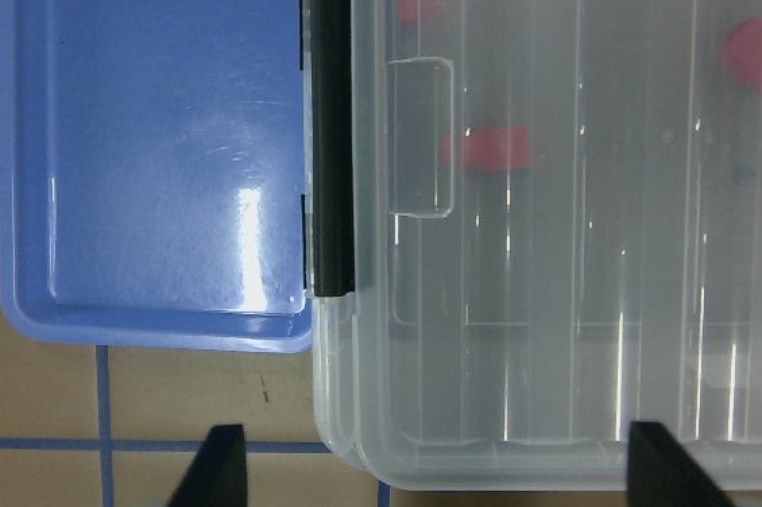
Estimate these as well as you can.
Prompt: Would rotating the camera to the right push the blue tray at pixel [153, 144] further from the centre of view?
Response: yes

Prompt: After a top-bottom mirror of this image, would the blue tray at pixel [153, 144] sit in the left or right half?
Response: left

